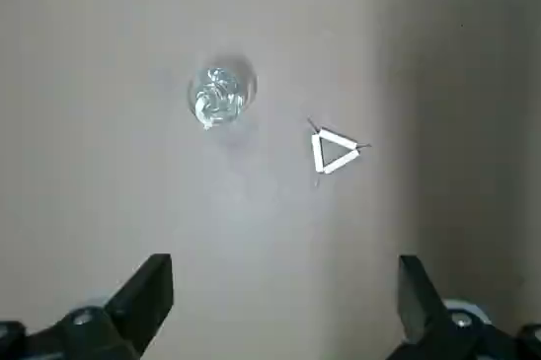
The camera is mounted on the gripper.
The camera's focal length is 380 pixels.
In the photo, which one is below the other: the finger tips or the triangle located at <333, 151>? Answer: The finger tips appear below the triangle located at <333, 151> in the photo.
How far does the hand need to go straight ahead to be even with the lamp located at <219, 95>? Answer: It's 36.4 cm.
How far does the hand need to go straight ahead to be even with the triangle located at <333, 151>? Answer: It's 40.6 cm.
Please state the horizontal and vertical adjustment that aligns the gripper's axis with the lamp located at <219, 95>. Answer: Shift 11.5 cm left and 6.0 cm up.
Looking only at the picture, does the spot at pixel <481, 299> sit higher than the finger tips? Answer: No.
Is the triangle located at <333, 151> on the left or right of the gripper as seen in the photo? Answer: Right.
